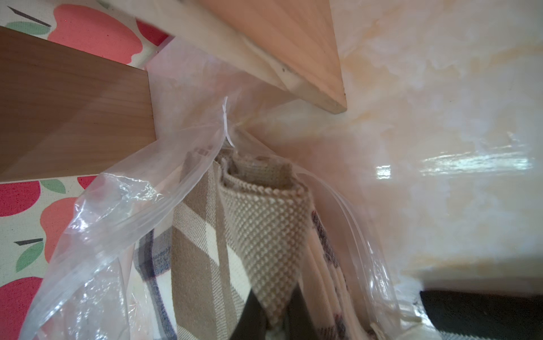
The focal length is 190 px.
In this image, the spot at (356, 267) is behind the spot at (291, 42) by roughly 100 millimetres.
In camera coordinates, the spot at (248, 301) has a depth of 72 millimetres.
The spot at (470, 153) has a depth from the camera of 145 millimetres.
